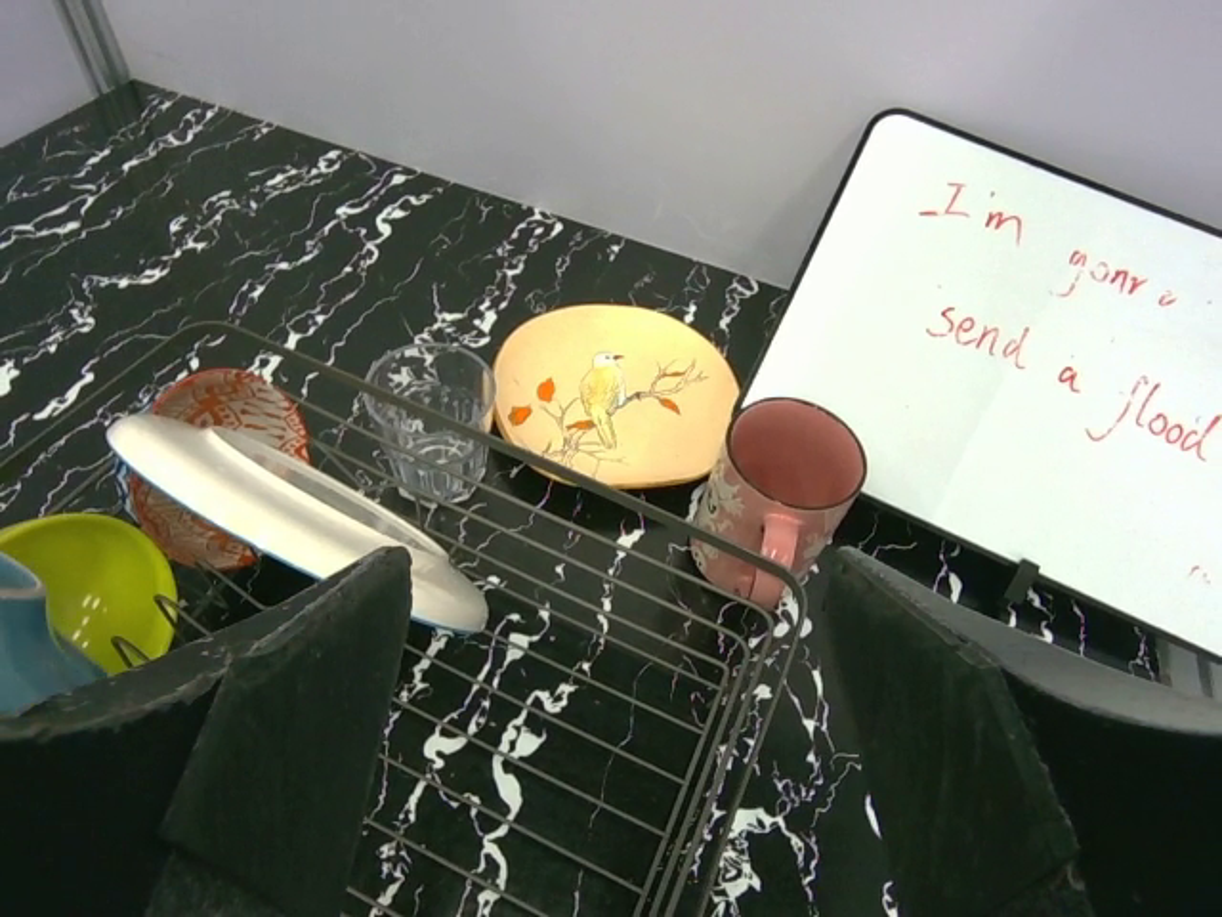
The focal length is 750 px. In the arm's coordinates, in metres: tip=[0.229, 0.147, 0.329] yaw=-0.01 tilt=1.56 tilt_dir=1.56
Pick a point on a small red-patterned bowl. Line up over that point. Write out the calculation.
Small red-patterned bowl: pixel (235, 400)
Where the gripper would land: (557, 885)
Offset right in the picture ≈ -0.207 m
Offset up in the picture ≈ 0.235 m
Picture right, in the arm's axes = (cos(yaw), sin(yaw)) = (cos(-0.01), sin(-0.01)) = (1.000, -0.010)
Picture up, in the arm's axes = (-sin(yaw), cos(yaw)) = (0.010, 1.000)
Move = offset right × picture right + offset up × picture up = -0.207 × (1.000, -0.010) + 0.235 × (0.010, 1.000) = (-0.205, 0.237) m
Goal = tip + move = (0.229, 0.147) + (-0.205, 0.237) = (0.024, 0.384) m
Distance to move = √((-0.205)² + 0.237²) = 0.313 m
Lined up already (within 0.02 m)? 0.313 ≥ 0.02, so no
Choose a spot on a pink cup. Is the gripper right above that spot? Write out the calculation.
Pink cup: pixel (787, 478)
Where the gripper would land: (557, 885)
Offset right in the picture ≈ 0.132 m
Offset up in the picture ≈ 0.214 m
Picture right, in the arm's axes = (cos(yaw), sin(yaw)) = (cos(-0.01), sin(-0.01)) = (1.000, -0.010)
Picture up, in the arm's axes = (-sin(yaw), cos(yaw)) = (0.010, 1.000)
Move = offset right × picture right + offset up × picture up = 0.132 × (1.000, -0.010) + 0.214 × (0.010, 1.000) = (0.134, 0.213) m
Goal = tip + move = (0.229, 0.147) + (0.134, 0.213) = (0.363, 0.360) m
Distance to move = √(0.134² + 0.213²) = 0.252 m
Lined up (within 0.02 m)? 0.252 ≥ 0.02, so no
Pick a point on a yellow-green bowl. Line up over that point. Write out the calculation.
Yellow-green bowl: pixel (100, 568)
Where the gripper would land: (557, 885)
Offset right in the picture ≈ -0.252 m
Offset up in the picture ≈ 0.130 m
Picture right, in the arm's axes = (cos(yaw), sin(yaw)) = (cos(-0.01), sin(-0.01)) = (1.000, -0.010)
Picture up, in the arm's axes = (-sin(yaw), cos(yaw)) = (0.010, 1.000)
Move = offset right × picture right + offset up × picture up = -0.252 × (1.000, -0.010) + 0.130 × (0.010, 1.000) = (-0.251, 0.133) m
Goal = tip + move = (0.229, 0.147) + (-0.251, 0.133) = (-0.022, 0.280) m
Distance to move = √((-0.251)² + 0.133²) = 0.284 m
Lined up already (within 0.02 m)? 0.284 ≥ 0.02, so no
